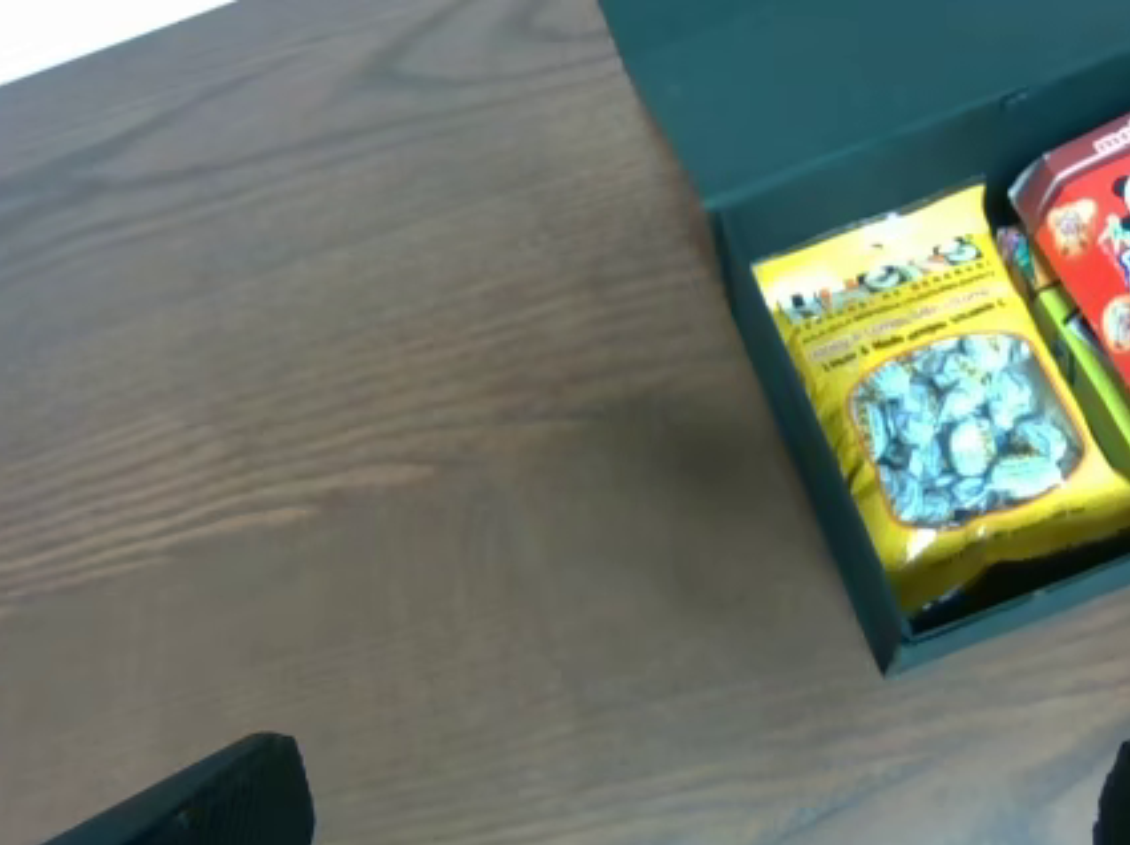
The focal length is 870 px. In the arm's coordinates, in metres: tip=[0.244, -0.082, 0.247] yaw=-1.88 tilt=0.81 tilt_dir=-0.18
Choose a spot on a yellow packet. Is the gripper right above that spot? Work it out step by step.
Yellow packet: at (987, 487)
Where the gripper would land: (781, 792)
Error right in the picture: about 0.083 m
Error up in the picture: about 0.109 m
Picture right, in the arm's axes = (cos(yaw), sin(yaw)) = (cos(-1.88), sin(-1.88)) = (-0.304, -0.953)
Picture up, in the arm's axes = (-sin(yaw), cos(yaw)) = (0.953, -0.304)
Move = error right * picture right + error up * picture up = 0.083 * (-0.304, -0.953) + 0.109 * (0.953, -0.304) = (0.079, -0.112) m
Target = tip + move = (0.244, -0.082) + (0.079, -0.112) = (0.323, -0.194) m
Length of the move = sqrt(0.079^2 + (-0.112)^2) = 0.137 m
Lined up (within 0.02 m)? 0.137 >= 0.02, so no
